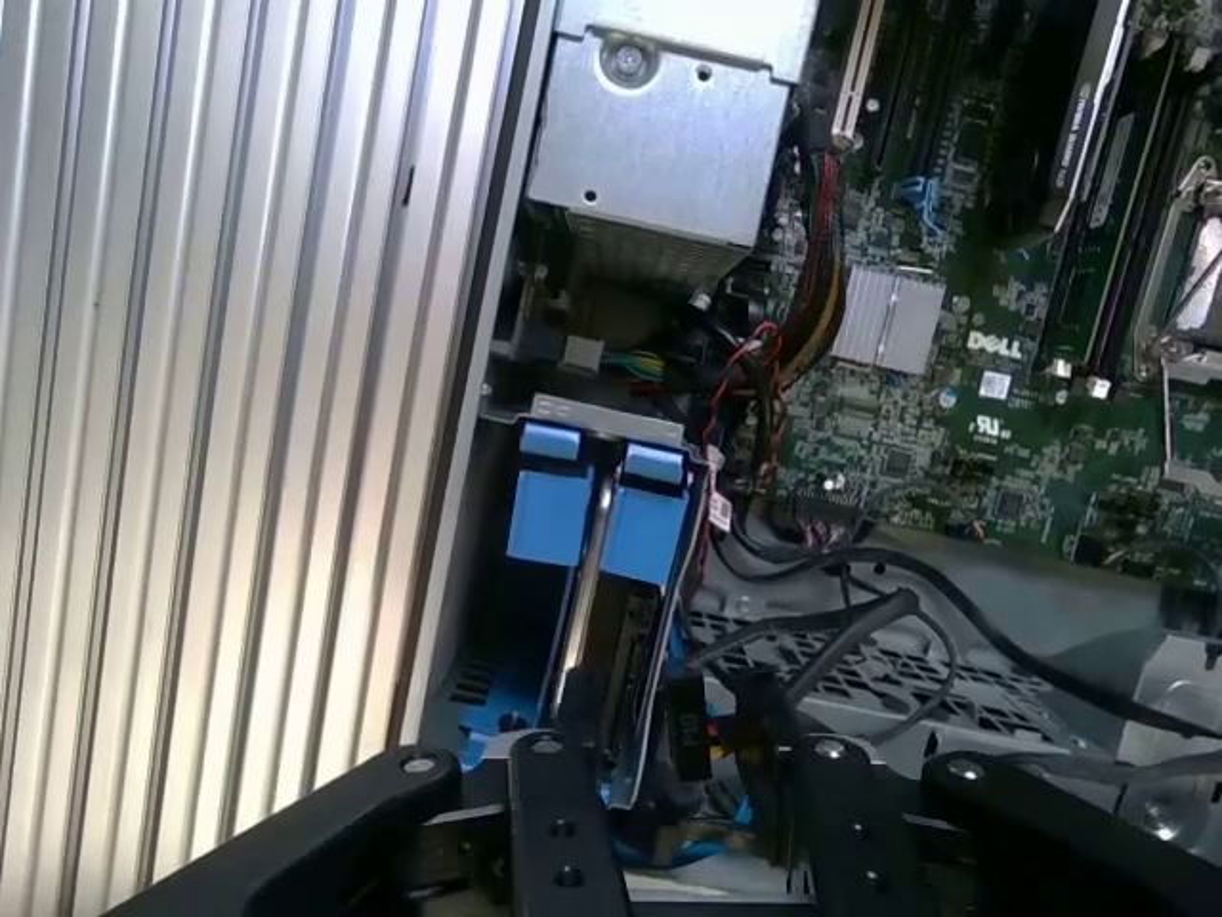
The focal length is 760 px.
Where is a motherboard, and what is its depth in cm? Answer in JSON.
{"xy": [955, 383], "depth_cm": 35.5}
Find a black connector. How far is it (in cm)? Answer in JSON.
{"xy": [695, 732], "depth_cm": 16.8}
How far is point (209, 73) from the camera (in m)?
0.351
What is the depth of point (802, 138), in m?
0.279
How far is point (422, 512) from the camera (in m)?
0.378
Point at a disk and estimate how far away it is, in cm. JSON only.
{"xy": [610, 612], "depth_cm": 23.1}
